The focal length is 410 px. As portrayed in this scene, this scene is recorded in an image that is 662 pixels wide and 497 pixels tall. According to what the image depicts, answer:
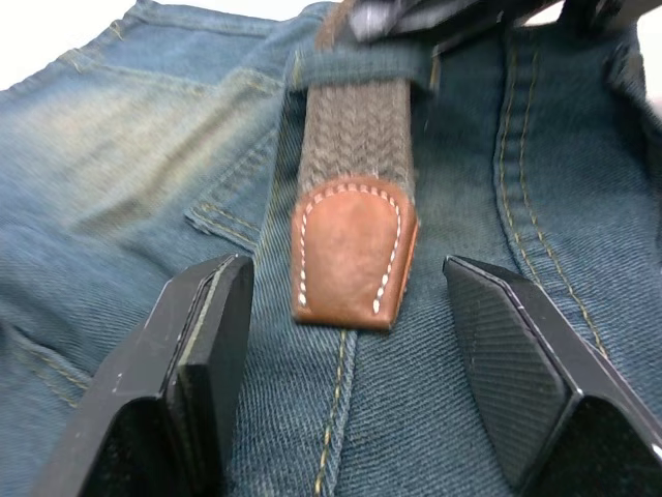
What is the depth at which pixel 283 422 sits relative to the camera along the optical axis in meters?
0.082

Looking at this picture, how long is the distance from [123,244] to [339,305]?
83 millimetres

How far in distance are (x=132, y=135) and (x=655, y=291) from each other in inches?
7.99

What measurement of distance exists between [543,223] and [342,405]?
77 mm

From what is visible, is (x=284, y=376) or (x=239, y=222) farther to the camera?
(x=239, y=222)

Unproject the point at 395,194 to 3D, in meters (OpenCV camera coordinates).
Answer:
(0.017, -0.013, 0.105)

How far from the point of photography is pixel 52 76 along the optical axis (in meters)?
0.240

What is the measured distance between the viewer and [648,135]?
122mm

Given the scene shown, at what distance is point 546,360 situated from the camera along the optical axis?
0.060 metres

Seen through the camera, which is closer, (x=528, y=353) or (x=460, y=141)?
(x=528, y=353)

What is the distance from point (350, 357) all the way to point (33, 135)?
0.210 meters

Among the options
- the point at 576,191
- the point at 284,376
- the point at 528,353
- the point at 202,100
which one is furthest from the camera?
the point at 202,100

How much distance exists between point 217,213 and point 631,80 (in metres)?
0.143

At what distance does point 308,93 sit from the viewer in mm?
126

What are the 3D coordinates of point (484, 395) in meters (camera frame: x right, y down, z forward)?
(0.029, 0.028, 0.076)

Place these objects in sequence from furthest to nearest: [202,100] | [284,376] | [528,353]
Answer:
[202,100]
[284,376]
[528,353]

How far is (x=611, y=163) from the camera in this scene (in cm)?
12.2

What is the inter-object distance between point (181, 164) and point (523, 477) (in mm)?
154

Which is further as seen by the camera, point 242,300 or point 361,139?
point 361,139

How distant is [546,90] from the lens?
13.5 centimetres

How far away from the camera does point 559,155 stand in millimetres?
127

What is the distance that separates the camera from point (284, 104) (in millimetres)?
135

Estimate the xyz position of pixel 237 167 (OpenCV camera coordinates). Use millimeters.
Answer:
(-35, -30, 156)
